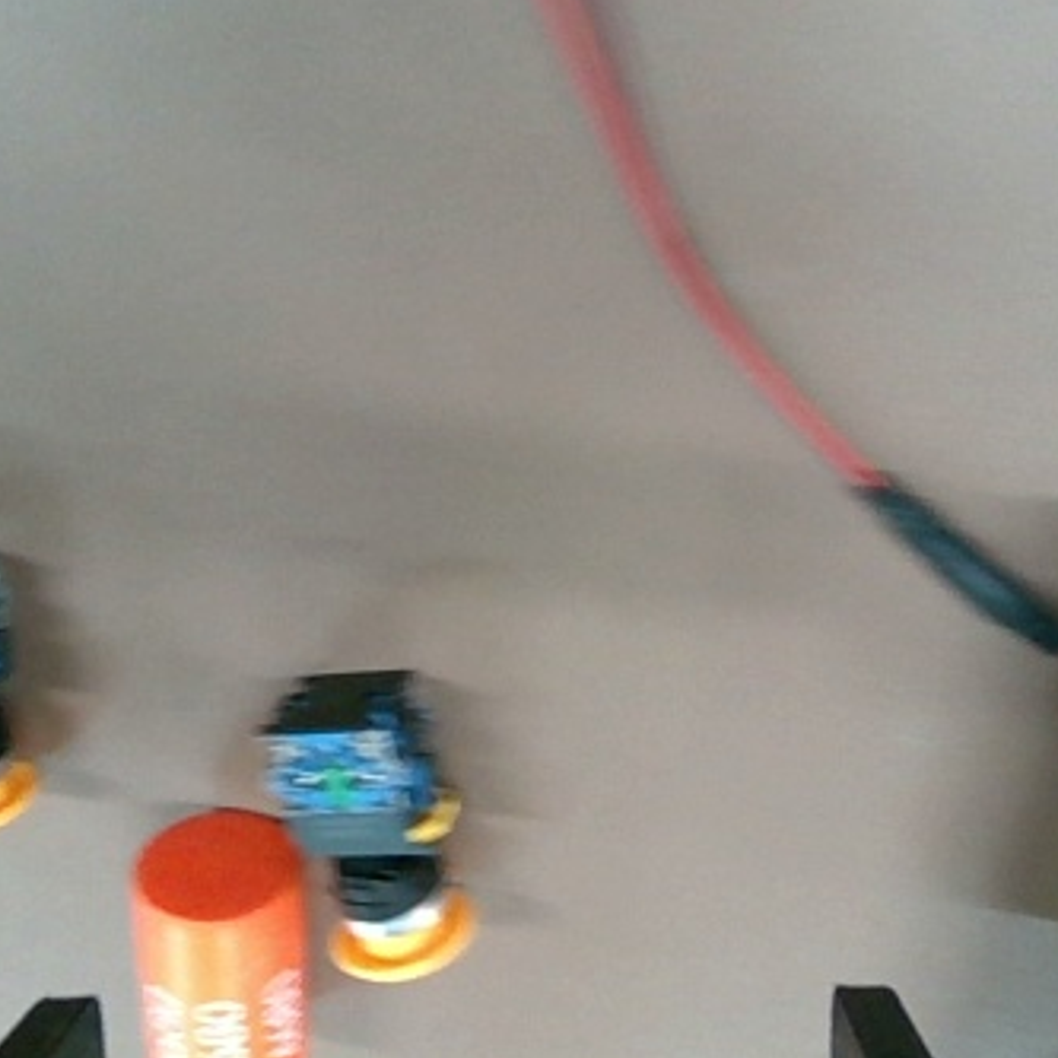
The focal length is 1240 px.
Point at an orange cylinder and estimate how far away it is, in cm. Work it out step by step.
Location: (220, 938)
Opposite edges: (138, 965), (303, 965)
Span in the image = 303 − 138 = 165 px
Actual span ≈ 4.5 cm
Depth = focal length × actual span ÷ span in the image = 1240 × 4.5 ÷ 165 = 33.8 cm
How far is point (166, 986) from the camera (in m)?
0.336
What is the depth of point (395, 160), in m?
0.261
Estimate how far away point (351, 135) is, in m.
0.260
